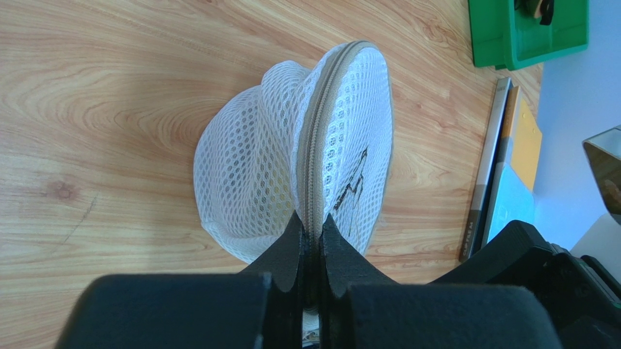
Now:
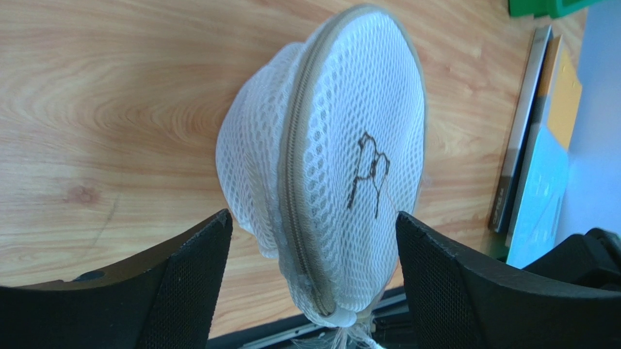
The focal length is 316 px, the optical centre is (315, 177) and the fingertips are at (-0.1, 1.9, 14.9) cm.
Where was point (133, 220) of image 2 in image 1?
[108, 220]
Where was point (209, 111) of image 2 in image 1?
[194, 122]
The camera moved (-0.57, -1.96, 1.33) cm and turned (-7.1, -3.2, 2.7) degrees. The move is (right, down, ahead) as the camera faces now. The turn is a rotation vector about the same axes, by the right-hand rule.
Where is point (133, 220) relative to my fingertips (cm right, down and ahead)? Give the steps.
In image 1: (108, 220)
Lens distortion: small
Corrected for the turn = (108, 220) rotated by (7.1, 3.2, -2.7) degrees = (136, 189)
Disparity in y = 189 - 220 = -31 px
Pixels from centre = 189 - 177 = 12 px
Depth = (focal length * move down - pixels from centre * move ahead) / disparity = (316 * (-1.96) - 12 * 1.33) / (-31) = (-619.36 - 15.96) / (-31) = -635.32 / (-31) = 20.5 cm
Right of the camera = (x - centre x) * depth / focal length = (133 - 315) * 20.5 / 316 = -11.8 cm
Down from the camera = (y - centre y) * depth / focal length = (220 - 177) * 20.5 / 316 = 2.8 cm
From the fingertips = (right, down, depth) - fingertips = (-11.8, 2.8, 20.5) - (-0.1, 1.9, 14.9) = (-11.7, 0.9, 5.6) cm
Would the fingertips close on that exact spot? no
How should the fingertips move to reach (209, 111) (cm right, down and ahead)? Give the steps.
In image 1: (194, 122)
Lens distortion: small
Corrected for the turn = (194, 122) rotated by (7.1, 3.2, -2.7) degrees = (207, 88)
Disparity in y = 88 - 111 = -23 px
Pixels from centre = 88 - 177 = -89 px
Depth = (focal length * move down - pixels from centre * move ahead) / disparity = (316 * (-1.96) - (-89) * 1.33) / (-23) = (-619.36 - (-118.37)) / (-23) = -500.99 / (-23) = 21.8 cm
Right of the camera = (x - centre x) * depth / focal length = (209 - 315) * 21.8 / 316 = -7.3 cm
Down from the camera = (y - centre y) * depth / focal length = (111 - 177) * 21.8 / 316 = -4.6 cm
From the fingertips = (right, down, depth) - fingertips = (-7.3, -4.6, 21.8) - (-0.1, 1.9, 14.9) = (-7.2, -6.5, 6.9) cm
Would the fingertips close on that exact spot? no
